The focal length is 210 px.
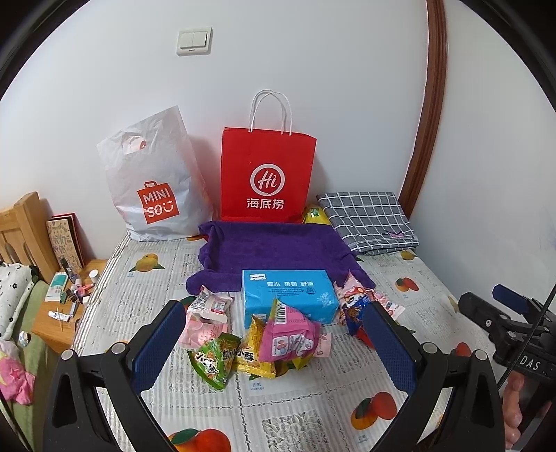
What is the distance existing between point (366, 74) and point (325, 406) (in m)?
0.804

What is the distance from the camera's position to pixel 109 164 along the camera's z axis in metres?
0.353

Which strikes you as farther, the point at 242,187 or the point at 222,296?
the point at 242,187

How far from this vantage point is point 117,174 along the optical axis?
0.370 metres

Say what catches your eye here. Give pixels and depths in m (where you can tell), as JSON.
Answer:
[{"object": "folded checked cloth", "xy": [368, 219], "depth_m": 0.643}, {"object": "red paper bag", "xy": [268, 174], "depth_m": 0.499}, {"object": "cluttered wooden nightstand", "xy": [65, 308]}, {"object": "white plastic bag", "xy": [155, 188], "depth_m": 0.422}, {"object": "blue tissue pack", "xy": [290, 294], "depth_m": 0.330}, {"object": "purple towel", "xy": [278, 252], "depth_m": 0.518}]

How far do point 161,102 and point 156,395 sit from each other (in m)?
0.628

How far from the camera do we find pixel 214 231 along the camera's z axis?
1.683 ft

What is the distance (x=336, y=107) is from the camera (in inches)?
20.49

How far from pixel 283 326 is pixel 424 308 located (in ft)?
1.192

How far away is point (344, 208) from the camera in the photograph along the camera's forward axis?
0.640m

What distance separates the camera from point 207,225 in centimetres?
51.8

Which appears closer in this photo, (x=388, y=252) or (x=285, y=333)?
(x=285, y=333)

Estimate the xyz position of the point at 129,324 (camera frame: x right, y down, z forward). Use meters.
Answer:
(-0.251, 0.143, 0.288)

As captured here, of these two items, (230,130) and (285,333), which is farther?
(230,130)

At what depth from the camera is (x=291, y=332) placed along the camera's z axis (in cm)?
25.7

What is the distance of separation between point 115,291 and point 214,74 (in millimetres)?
558

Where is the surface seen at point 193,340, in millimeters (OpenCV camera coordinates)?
(-122, 149, 281)

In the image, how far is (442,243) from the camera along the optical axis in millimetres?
597
